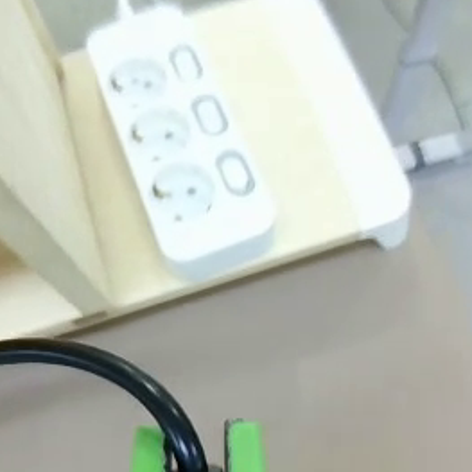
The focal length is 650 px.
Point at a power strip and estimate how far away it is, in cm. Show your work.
Pixel: (180, 155)
Edge pixels: (128, 162), (229, 116)
Size in pixels = √((229 - 128)² + (162 - 116)²) = 111 px
Actual size ≈ 6.7 cm
Depth = focal length · actual size / size in pixels = 650 · 6.7 / 111 = 39.2 cm
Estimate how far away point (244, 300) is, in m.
0.44
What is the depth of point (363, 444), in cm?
40.7
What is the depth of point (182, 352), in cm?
43.5
